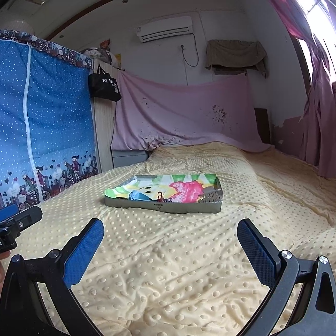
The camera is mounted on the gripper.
- How far is the grey comb-like clip @ (x=210, y=198) from the spot at pixel (x=279, y=190)?
- Best guess: 0.45m.
- How far is the spot at pixel (x=160, y=124) located from the spot at pixel (x=187, y=93)?
- Estimated: 0.55m.
- For this image, determine the depth of the grey comb-like clip @ (x=210, y=198).
- Maybe 0.38m.
- Please give distance of the spot at pixel (x=150, y=205) from the spot at pixel (x=122, y=204).
- Roughly 0.09m in a straight line.
- Let me know the depth of the spot at pixel (x=124, y=123).
- 1.76m or so.
- Range to the spot at pixel (x=150, y=205)?
- Estimated at 0.41m.
- Could you figure out which of the spot at pixel (x=187, y=93) and the spot at pixel (x=122, y=204) is farther away?
- The farther one is the spot at pixel (x=187, y=93).
